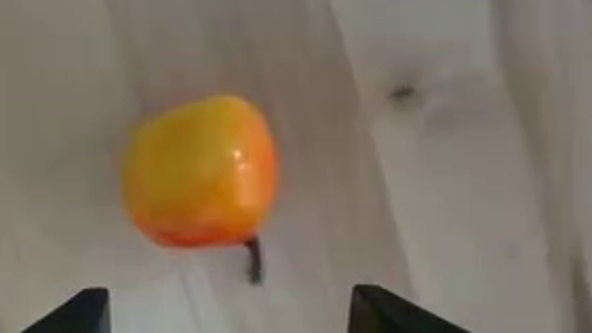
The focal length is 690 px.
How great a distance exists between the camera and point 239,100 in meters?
0.133

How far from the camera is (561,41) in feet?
0.521

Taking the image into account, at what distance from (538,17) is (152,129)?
0.085m

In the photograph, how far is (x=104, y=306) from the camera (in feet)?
0.317

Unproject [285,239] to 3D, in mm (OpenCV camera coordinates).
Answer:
(-3, 16, 154)

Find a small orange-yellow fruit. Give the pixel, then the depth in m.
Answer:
(203, 171), 0.121 m

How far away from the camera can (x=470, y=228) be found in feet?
0.541

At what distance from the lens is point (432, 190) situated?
0.160m

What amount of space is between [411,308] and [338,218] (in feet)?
0.189

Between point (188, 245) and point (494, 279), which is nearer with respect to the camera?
point (188, 245)

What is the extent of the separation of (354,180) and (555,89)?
1.87 inches

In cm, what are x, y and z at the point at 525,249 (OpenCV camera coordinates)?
(5.2, 2.0, 16.9)

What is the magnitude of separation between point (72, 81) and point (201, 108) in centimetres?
2.8

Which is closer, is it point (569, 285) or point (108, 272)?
point (108, 272)

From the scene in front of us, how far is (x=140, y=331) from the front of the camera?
0.151 meters

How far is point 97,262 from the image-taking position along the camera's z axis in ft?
0.475

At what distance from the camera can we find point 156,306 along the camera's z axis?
151 mm

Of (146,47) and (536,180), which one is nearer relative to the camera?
(146,47)
